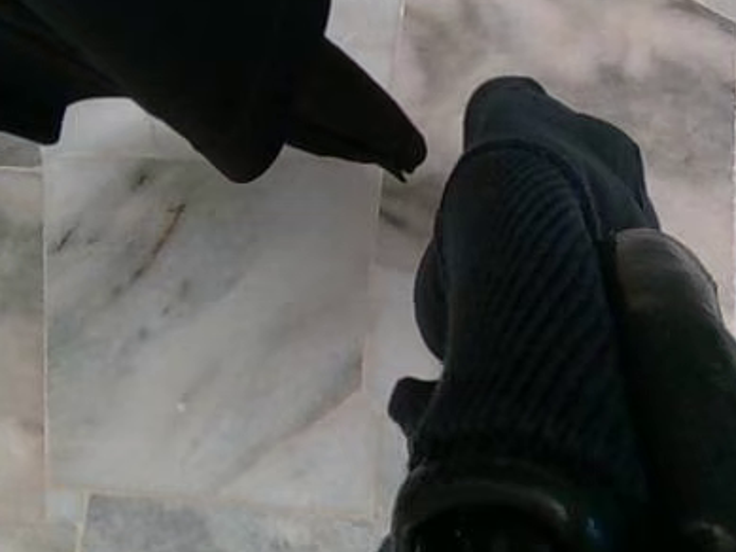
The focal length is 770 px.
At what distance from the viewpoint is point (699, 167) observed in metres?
0.642

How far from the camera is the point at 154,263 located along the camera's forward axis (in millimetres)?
763

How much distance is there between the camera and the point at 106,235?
78.1cm

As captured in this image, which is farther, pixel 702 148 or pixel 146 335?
pixel 146 335

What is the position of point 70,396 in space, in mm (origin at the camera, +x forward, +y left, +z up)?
(768, 277, -111)

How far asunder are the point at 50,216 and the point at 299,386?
316 millimetres

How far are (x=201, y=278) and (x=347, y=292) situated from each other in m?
0.144

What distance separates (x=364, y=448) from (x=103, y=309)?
0.290 metres

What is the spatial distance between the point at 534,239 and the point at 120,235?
29.68 inches

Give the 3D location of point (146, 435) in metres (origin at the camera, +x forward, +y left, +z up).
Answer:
(0.742, 0.200, -0.145)

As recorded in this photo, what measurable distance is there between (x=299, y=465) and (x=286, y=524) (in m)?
0.050

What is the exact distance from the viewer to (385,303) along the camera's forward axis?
69.9 centimetres

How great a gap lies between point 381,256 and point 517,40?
24.3cm

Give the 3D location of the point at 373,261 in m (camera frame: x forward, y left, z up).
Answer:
(0.706, -0.007, 0.014)

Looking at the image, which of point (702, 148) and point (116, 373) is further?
point (116, 373)

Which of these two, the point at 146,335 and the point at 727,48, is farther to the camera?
the point at 146,335

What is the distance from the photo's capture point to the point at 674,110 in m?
0.652

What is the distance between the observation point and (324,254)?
2.360ft

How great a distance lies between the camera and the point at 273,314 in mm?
725

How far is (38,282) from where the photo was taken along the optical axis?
0.793m

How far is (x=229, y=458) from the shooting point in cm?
71.9
